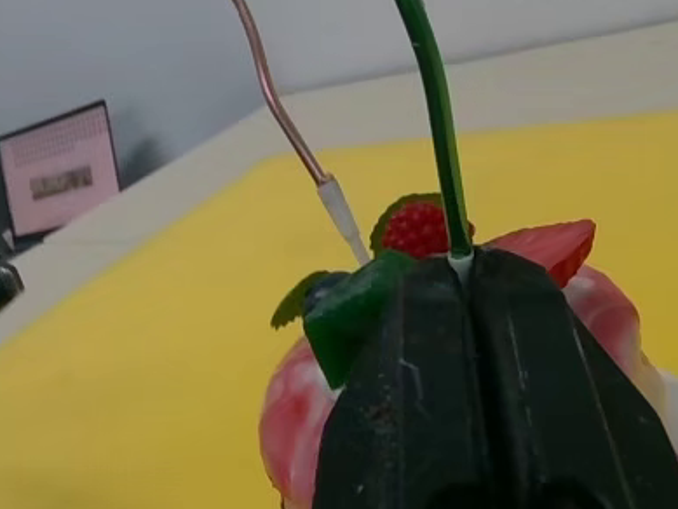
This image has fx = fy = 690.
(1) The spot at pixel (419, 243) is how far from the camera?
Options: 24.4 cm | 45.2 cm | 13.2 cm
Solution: 13.2 cm
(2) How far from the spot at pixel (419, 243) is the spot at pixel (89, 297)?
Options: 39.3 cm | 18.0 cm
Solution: 39.3 cm
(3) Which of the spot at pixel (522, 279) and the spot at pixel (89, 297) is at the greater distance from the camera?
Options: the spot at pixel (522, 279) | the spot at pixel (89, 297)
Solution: the spot at pixel (89, 297)
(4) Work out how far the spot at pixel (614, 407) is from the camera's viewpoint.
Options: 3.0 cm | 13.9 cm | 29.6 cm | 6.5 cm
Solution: 6.5 cm
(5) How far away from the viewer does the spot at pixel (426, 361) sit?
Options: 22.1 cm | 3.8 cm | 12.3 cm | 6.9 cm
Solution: 6.9 cm
